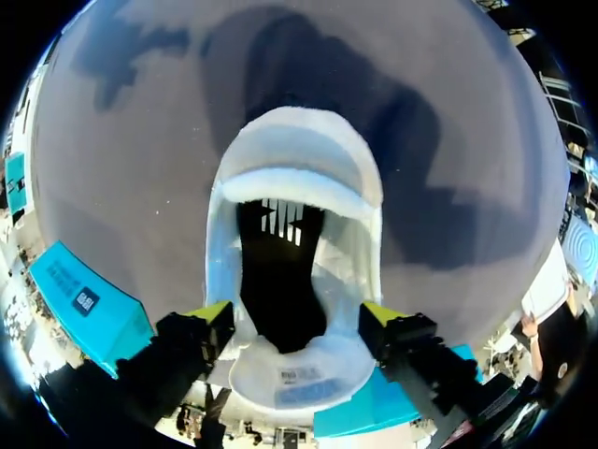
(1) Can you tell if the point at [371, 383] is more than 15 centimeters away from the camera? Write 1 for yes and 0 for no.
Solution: 1
